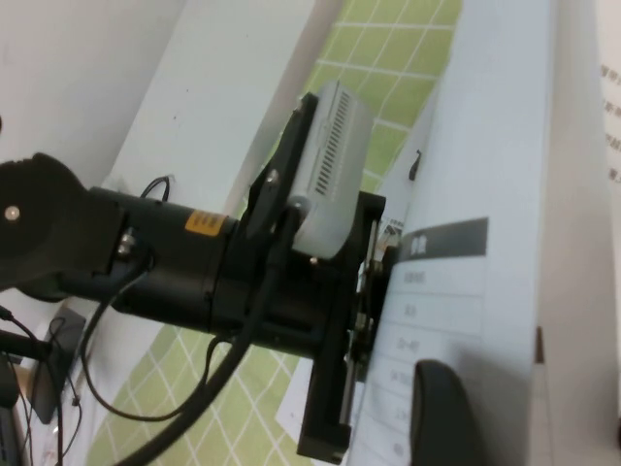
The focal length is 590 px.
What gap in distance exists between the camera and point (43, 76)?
1010mm

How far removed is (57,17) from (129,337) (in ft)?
1.938

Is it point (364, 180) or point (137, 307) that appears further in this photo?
point (364, 180)

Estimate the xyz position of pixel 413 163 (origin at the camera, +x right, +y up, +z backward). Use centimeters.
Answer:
(7.4, 5.8, -41.5)

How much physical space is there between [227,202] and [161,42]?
0.565 meters

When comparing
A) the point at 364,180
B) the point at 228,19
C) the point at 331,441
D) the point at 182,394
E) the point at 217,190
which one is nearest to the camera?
the point at 331,441

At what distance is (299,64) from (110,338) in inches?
17.13

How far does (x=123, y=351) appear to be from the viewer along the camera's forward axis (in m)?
0.735

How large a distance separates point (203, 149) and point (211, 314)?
55.7cm

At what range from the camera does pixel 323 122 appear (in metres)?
0.235

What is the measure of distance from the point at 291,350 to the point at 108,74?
943 millimetres

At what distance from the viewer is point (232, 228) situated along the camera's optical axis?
27.5 centimetres

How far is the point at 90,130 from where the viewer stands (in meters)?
1.080

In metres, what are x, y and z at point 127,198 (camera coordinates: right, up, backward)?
(-0.087, 0.023, -0.283)

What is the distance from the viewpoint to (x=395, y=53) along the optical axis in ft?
1.622

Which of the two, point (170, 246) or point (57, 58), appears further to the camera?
point (57, 58)

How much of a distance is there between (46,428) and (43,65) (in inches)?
23.30

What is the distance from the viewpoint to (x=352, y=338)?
0.265m

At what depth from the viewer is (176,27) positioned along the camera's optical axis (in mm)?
1100

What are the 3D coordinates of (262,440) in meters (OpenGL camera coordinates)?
(-0.034, -0.143, -0.437)

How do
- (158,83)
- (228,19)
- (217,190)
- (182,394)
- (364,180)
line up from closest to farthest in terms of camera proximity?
(364,180)
(182,394)
(217,190)
(228,19)
(158,83)

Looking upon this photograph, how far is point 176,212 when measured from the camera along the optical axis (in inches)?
11.07

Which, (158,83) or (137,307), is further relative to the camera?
(158,83)
